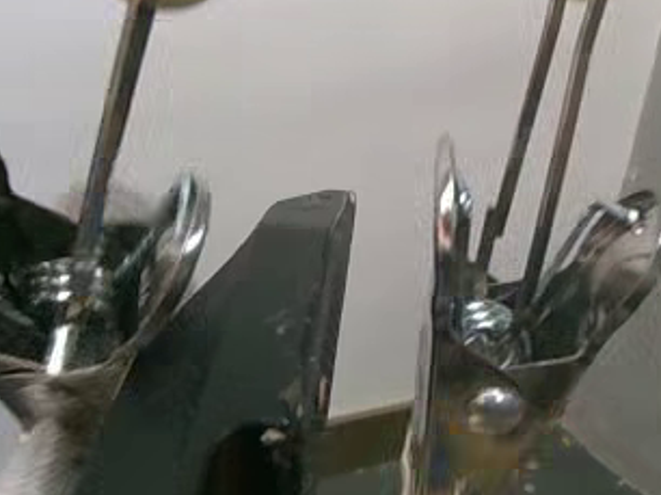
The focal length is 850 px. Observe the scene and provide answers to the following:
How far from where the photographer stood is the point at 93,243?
94 mm

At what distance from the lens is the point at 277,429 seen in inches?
2.62

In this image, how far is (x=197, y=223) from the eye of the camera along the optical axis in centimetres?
9.8

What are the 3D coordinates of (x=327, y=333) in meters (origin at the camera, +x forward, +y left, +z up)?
(0.081, 0.000, -0.008)

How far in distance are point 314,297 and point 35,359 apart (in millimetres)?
30

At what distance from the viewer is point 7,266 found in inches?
3.76

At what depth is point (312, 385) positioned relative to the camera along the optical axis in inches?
2.77

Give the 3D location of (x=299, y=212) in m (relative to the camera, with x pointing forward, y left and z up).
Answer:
(0.095, 0.003, 0.004)

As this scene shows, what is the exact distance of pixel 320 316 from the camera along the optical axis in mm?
77

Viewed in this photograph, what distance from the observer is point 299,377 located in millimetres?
70

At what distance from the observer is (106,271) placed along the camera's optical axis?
9.2cm

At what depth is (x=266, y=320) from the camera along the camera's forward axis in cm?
7.6

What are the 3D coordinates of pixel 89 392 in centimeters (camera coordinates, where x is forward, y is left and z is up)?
(8.6, 2.3, -1.4)
